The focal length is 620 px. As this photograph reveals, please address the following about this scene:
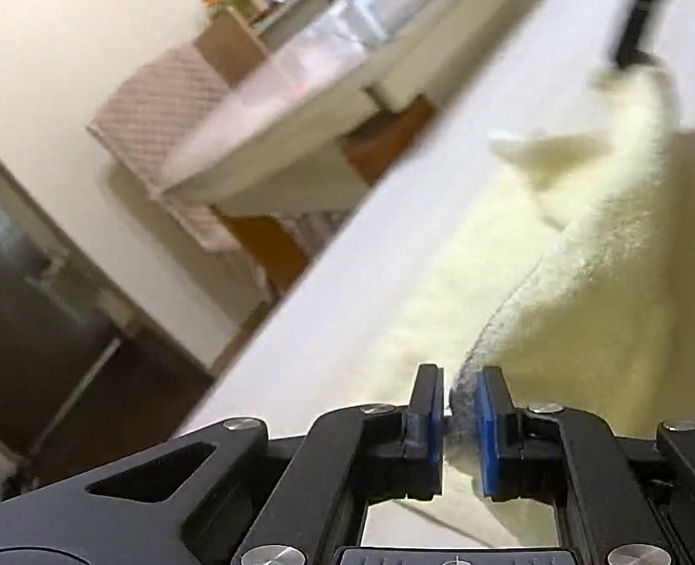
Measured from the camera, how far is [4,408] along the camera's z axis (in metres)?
2.965

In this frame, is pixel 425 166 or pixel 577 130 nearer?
pixel 577 130

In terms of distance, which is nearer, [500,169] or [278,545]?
[278,545]

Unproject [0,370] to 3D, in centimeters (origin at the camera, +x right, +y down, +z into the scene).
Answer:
(-187.0, 49.3, 293.9)

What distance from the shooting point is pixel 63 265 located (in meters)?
2.685

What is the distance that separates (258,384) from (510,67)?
0.380m

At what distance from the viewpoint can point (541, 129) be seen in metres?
0.437

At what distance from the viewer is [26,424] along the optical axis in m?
3.027

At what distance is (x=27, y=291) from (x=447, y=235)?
3095mm

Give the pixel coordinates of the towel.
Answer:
(604,263)

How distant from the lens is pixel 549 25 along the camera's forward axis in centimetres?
58.5

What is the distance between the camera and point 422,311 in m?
0.372

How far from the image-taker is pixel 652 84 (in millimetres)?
280

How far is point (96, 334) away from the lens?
313.3 cm

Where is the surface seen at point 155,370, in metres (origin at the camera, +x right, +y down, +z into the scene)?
(-0.837, 0.384, 2.594)

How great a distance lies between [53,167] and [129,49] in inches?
17.51

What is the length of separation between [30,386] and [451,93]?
122.11 inches

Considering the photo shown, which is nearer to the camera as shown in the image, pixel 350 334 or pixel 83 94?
pixel 350 334
